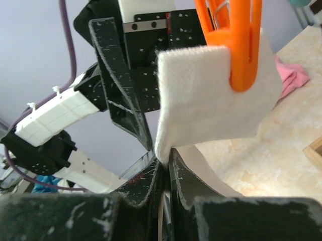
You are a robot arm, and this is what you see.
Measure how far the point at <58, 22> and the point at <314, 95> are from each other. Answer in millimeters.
around 730 millimeters
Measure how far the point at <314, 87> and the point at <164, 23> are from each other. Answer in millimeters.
around 513 millimeters
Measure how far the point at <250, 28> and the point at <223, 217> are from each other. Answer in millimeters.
around 106 millimeters
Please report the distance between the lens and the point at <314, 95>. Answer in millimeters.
around 533 millimeters
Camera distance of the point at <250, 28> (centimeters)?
around 10.9 centimeters
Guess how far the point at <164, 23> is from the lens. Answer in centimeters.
around 22.4 centimeters
